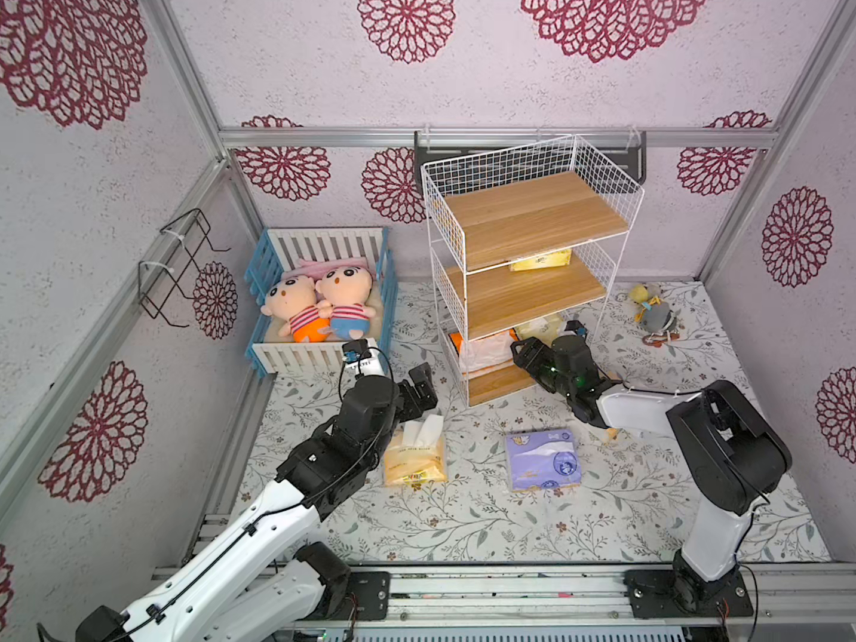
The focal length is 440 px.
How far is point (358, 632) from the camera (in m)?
0.73
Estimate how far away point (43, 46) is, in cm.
57.9
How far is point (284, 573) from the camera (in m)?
0.62
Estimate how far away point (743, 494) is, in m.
0.48
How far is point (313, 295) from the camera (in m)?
1.04
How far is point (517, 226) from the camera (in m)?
0.75
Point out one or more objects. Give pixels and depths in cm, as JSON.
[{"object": "small grey yellow plush toy", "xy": [655, 316], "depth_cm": 108.6}, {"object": "plush doll orange shorts", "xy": [294, 301], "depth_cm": 102.0}, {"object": "plush doll blue shorts", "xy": [347, 291], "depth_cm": 100.9}]
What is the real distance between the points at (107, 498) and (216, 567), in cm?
39.6
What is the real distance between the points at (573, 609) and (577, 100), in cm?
95.6
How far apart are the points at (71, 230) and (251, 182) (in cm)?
47.2
